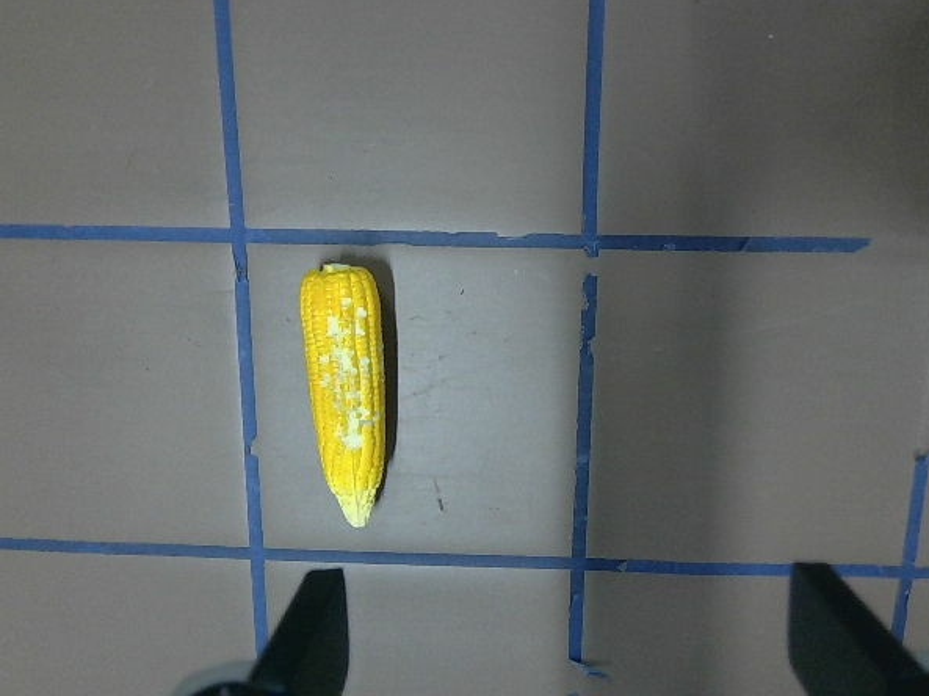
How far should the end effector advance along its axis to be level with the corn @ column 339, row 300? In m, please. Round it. 0.30 m
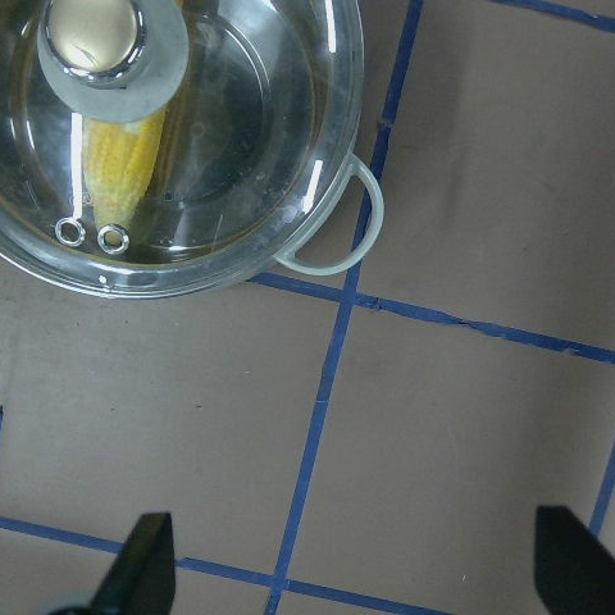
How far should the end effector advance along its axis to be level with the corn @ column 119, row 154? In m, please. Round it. 0.21 m
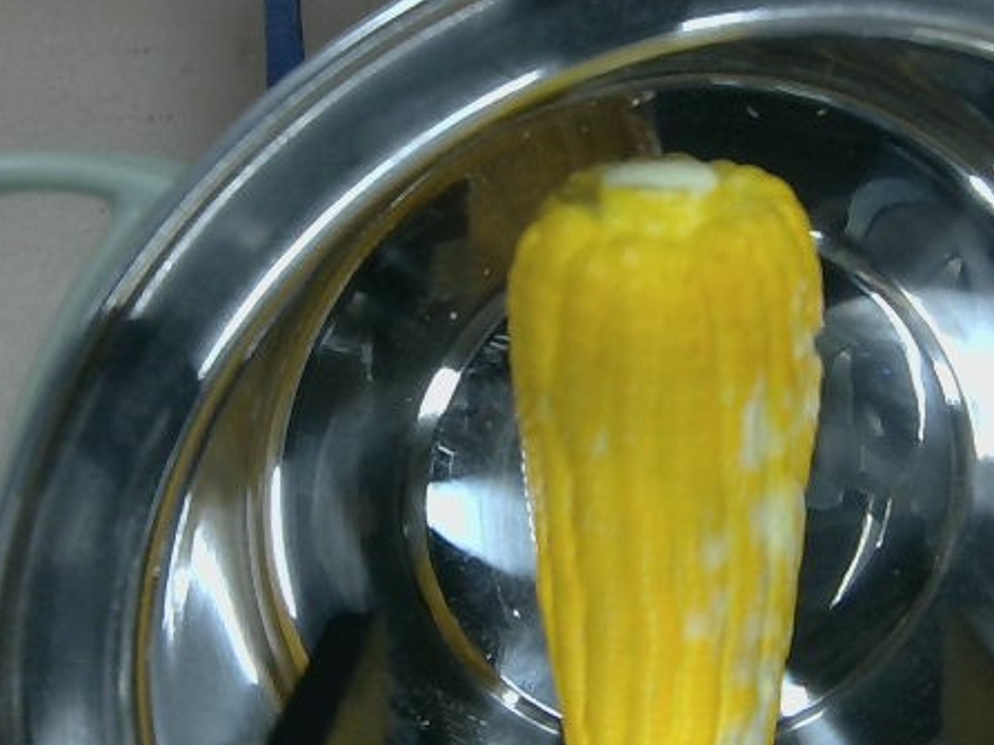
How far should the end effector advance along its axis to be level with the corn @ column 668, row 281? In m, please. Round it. 0.02 m
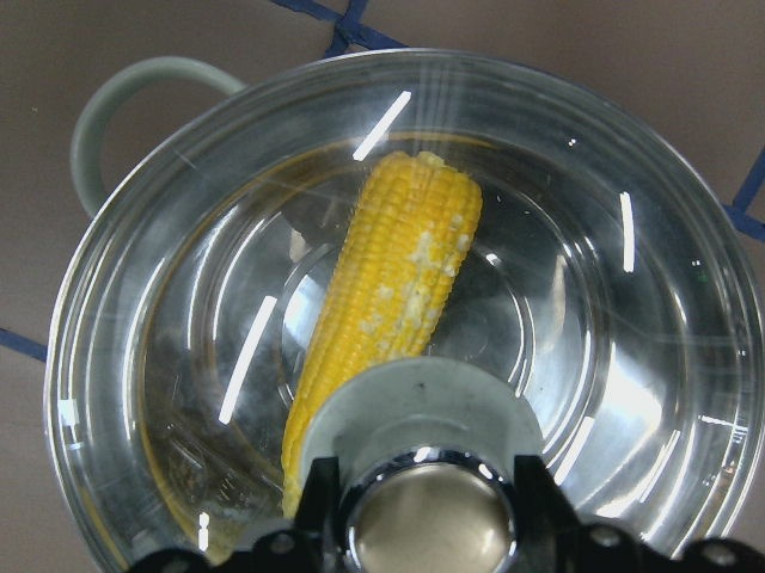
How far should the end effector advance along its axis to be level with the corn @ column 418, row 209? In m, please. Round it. 0.07 m
